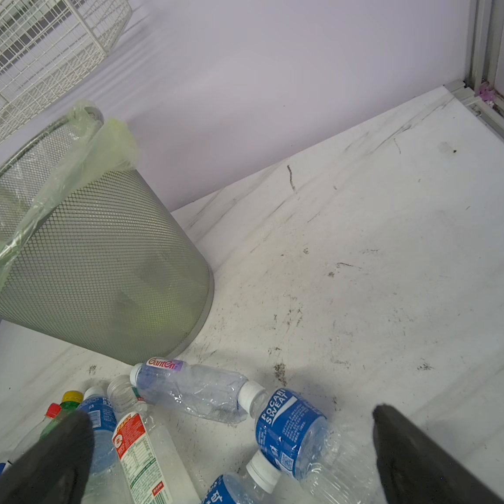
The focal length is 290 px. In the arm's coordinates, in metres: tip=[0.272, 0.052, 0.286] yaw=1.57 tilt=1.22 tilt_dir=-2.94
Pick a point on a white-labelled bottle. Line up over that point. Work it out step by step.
White-labelled bottle: at (165, 496)
Spot straight below the gripper: (353, 479)
Gap right in the image ~ -0.180 m
Gap up in the image ~ -0.004 m
Image right, in the arm's axes = (cos(yaw), sin(yaw)) = (cos(1.57), sin(1.57)) = (0.001, 1.000)
Image up, in the arm's axes = (-sin(yaw), cos(yaw)) = (-1.000, 0.001)
Move = gap right * image right + gap up * image up = -0.180 * (0.001, 1.000) + (-0.004) * (-1.000, 0.001) = (0.004, -0.180) m
New position = tip + move = (0.272, 0.052) + (0.004, -0.180) = (0.276, -0.128) m
Length of the move = sqrt(0.004**2 + (-0.180)**2) = 0.180 m
Already lined up (within 0.02 m)? 0.180 >= 0.02, so no
